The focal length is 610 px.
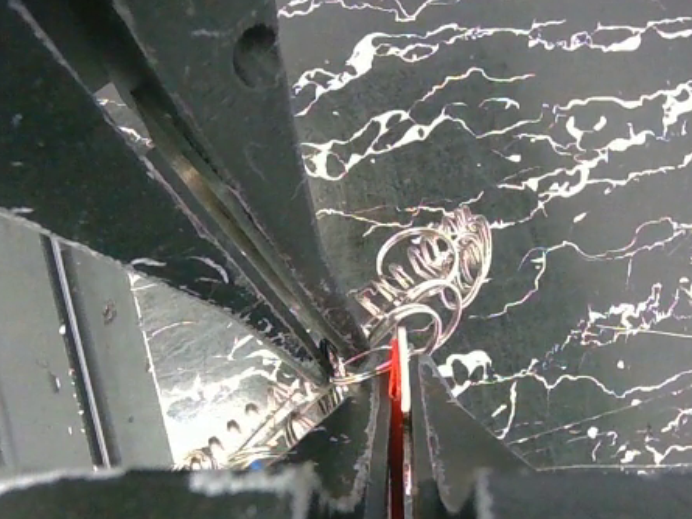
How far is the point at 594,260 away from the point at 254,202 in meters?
0.351

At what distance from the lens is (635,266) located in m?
0.398

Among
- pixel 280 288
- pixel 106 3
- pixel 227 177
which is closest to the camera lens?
pixel 106 3

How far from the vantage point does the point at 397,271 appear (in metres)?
0.390

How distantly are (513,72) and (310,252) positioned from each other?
34.9cm

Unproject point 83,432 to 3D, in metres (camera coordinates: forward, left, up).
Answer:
(0.369, 0.154, -0.102)

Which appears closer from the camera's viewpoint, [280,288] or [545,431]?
[280,288]

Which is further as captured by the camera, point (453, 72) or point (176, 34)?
point (453, 72)

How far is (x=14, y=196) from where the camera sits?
72 mm

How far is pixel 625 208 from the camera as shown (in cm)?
40.3

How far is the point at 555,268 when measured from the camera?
0.395 metres

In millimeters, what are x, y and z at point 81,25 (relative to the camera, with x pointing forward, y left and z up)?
(79, 32, 29)

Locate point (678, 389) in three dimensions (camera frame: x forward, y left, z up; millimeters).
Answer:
(387, -224, -88)

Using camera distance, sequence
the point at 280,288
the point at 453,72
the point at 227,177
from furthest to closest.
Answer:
the point at 453,72
the point at 280,288
the point at 227,177

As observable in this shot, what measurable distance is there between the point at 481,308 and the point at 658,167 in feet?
0.538

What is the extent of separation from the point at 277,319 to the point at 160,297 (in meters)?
0.287

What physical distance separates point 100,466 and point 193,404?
0.211ft

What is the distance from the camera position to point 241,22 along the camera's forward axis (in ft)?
0.253

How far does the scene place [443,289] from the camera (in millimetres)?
390

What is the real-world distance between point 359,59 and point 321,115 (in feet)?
0.155

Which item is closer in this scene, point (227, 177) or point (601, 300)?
point (227, 177)

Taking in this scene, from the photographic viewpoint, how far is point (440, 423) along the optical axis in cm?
9.6

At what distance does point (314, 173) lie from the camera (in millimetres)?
397
